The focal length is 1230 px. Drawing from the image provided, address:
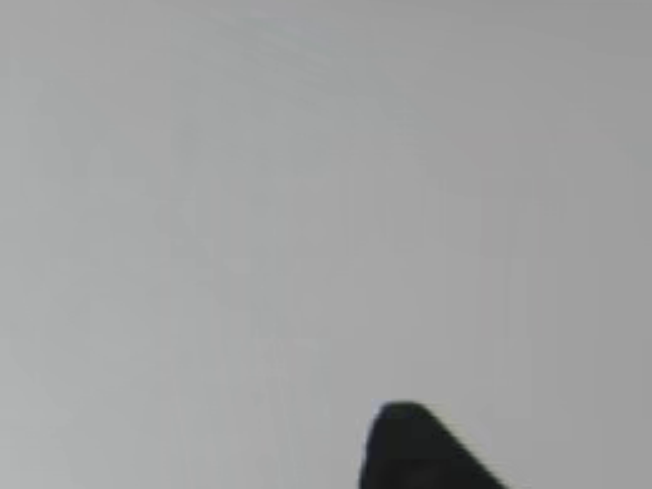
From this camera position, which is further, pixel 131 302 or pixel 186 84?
pixel 186 84

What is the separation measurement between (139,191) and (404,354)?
4.19 inches

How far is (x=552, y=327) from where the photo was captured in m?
0.397

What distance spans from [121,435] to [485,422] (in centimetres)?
10.8

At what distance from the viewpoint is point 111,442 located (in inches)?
14.10

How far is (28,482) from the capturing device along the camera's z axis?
1.142 ft

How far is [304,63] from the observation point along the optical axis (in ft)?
1.511

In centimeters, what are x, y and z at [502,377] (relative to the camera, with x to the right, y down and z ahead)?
(5.3, 4.1, 38.5)

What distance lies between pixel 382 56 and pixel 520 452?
16.6 cm

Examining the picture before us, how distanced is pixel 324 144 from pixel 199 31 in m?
0.073

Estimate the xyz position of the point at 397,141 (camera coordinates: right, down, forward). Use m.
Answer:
(0.025, -0.036, 0.440)

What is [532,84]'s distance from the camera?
463 millimetres

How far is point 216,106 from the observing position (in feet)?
1.456

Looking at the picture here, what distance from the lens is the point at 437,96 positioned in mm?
455

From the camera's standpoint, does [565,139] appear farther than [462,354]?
Yes

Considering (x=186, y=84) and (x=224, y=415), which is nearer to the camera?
(x=224, y=415)

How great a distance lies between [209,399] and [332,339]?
0.145 feet

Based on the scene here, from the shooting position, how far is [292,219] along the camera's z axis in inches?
16.32

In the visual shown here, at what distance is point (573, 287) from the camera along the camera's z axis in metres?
0.408

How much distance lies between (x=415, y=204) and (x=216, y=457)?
11.7 centimetres

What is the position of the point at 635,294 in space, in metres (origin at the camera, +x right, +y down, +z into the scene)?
(0.098, 0.016, 0.408)
